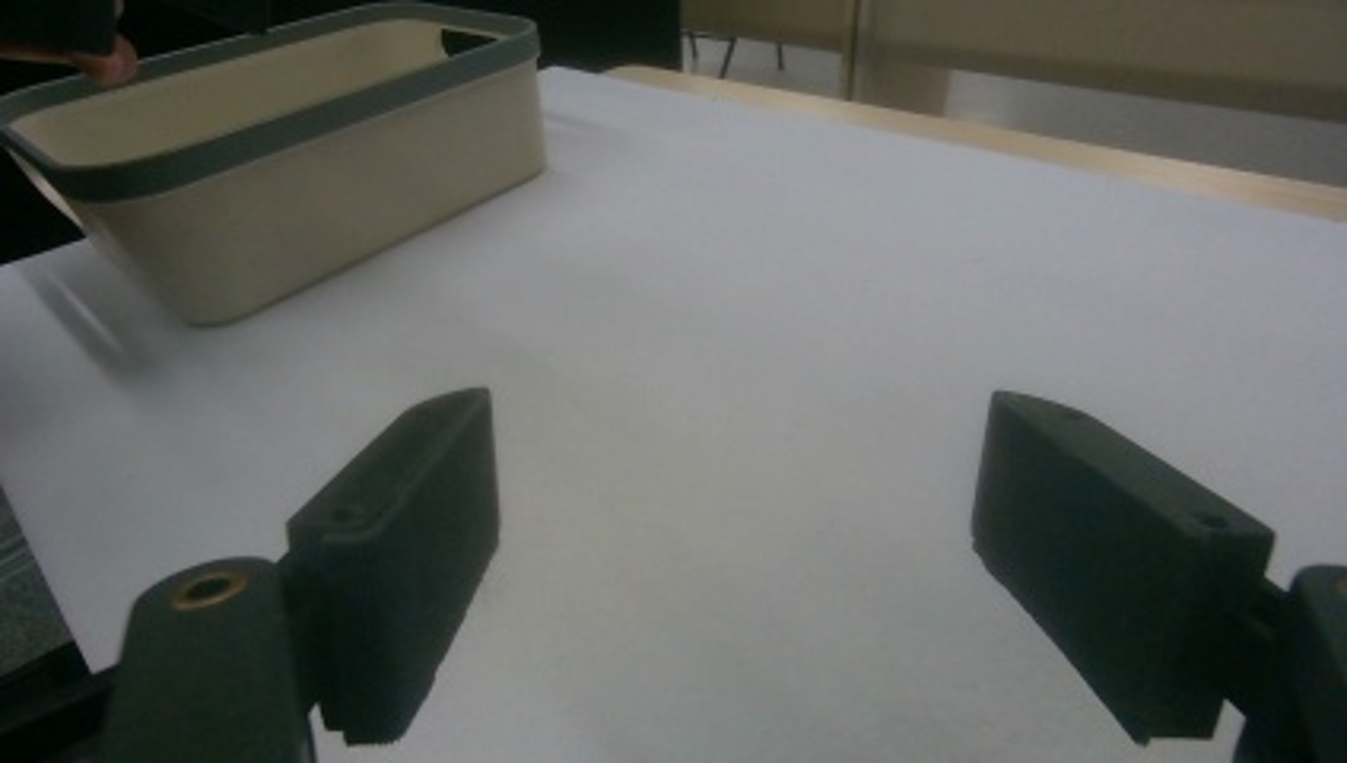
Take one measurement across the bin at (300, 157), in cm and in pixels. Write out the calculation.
Physical size ~ 24.9 cm
Edge pixels: (72, 218), (538, 104)
Size in pixels = sqrt((538 - 72)**2 + (218 - 104)**2) = 480 px
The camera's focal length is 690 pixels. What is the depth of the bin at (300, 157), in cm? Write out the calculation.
Depth = focal length * physical size / size in pixels = 690 * 24.9 / 480 = 35.8 cm
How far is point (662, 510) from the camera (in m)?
0.244
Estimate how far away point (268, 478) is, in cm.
27.3
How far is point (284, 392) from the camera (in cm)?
31.5
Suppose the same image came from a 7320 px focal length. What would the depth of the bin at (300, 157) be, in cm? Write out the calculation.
Depth = focal length * physical size / size in pixels = 7320 * 24.9 / 480 = 379.7 cm
